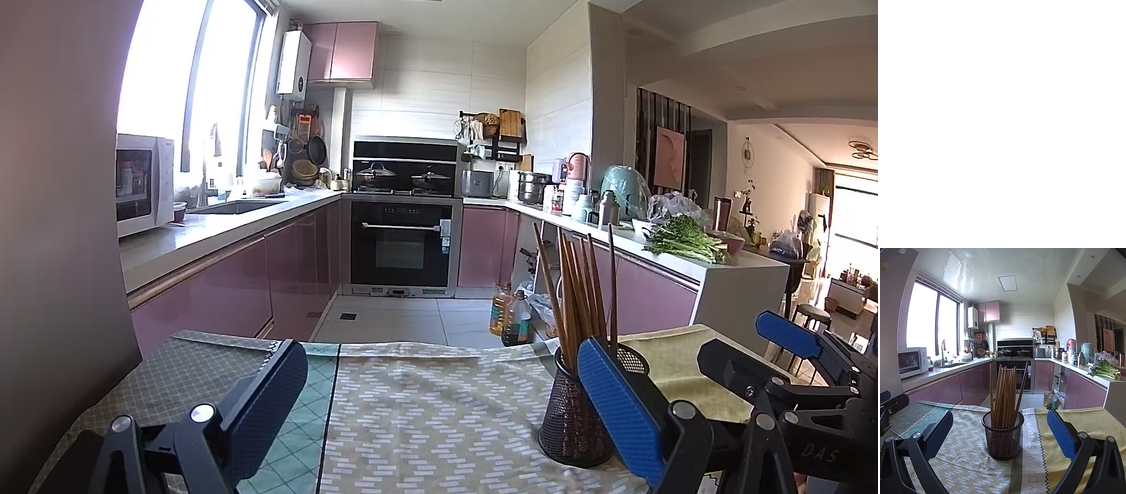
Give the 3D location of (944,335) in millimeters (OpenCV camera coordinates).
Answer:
(-1103, -707, 1964)

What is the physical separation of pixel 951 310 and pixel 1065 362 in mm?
2377

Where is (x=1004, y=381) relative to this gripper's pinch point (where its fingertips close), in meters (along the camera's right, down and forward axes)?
(0.005, -0.020, 0.165)

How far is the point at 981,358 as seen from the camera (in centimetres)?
264.4

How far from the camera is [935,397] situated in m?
0.828

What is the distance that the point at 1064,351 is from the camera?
192.9 centimetres

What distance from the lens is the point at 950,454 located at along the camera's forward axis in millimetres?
212

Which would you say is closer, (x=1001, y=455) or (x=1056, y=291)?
(x=1001, y=455)

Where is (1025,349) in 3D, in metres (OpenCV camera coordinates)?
(0.541, -0.531, 2.722)

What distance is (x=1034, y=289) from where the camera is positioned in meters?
1.949

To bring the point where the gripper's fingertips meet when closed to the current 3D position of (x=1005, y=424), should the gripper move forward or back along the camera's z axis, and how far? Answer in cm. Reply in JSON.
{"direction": "forward", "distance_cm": 12.0}

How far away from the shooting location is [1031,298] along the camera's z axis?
239.7cm

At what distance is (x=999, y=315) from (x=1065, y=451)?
9.682 ft

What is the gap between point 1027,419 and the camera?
14.68 inches

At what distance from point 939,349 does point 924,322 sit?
0.565m

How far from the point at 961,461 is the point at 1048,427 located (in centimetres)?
26.9

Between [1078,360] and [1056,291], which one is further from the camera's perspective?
[1056,291]

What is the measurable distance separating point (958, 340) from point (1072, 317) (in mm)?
2338

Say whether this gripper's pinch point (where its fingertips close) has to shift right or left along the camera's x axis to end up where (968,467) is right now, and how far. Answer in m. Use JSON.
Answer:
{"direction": "left", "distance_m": 0.071}

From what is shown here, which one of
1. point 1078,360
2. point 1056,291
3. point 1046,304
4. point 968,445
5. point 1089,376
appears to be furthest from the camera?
point 1046,304

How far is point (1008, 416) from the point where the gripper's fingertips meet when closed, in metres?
0.143

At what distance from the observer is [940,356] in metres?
1.583

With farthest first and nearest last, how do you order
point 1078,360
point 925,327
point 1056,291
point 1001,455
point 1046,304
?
point 1046,304
point 1056,291
point 925,327
point 1078,360
point 1001,455

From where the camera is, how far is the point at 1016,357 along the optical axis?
101.70 inches

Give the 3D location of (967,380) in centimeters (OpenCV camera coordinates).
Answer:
(-45.5, 12.2, 144.3)

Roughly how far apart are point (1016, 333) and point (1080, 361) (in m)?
2.006

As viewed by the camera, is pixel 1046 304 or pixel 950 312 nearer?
pixel 950 312
